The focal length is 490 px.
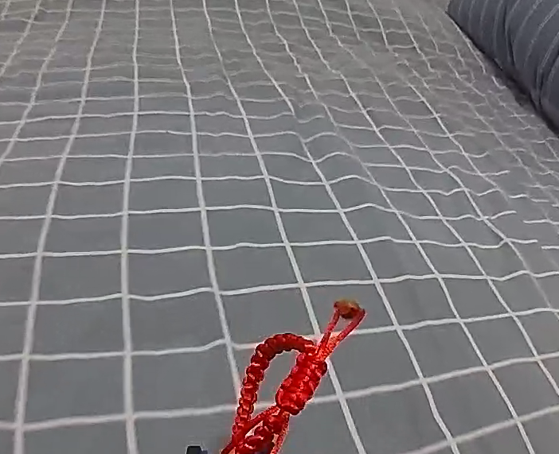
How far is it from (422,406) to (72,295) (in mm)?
188

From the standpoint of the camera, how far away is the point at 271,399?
208 mm

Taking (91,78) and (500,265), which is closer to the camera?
(500,265)

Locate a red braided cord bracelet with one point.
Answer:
[272,397]

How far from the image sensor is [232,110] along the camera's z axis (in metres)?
0.450

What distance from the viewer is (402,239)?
1.111 feet

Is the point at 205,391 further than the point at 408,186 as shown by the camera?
No

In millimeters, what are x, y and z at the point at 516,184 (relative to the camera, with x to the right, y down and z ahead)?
(250, -57, 479)

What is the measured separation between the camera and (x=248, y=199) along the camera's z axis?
0.336 m

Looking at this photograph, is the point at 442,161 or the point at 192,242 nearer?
the point at 192,242

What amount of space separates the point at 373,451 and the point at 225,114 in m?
0.328

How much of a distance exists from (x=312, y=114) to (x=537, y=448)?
0.362 m

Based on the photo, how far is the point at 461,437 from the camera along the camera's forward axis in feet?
0.703

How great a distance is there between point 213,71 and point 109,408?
16.29 inches

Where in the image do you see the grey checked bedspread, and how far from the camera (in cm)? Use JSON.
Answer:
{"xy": [73, 183], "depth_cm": 31.5}

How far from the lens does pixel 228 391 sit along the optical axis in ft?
0.680

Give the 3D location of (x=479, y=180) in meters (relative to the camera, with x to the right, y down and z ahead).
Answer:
(0.197, -0.055, 0.459)

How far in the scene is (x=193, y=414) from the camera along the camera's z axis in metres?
0.194

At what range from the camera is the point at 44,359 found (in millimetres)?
201
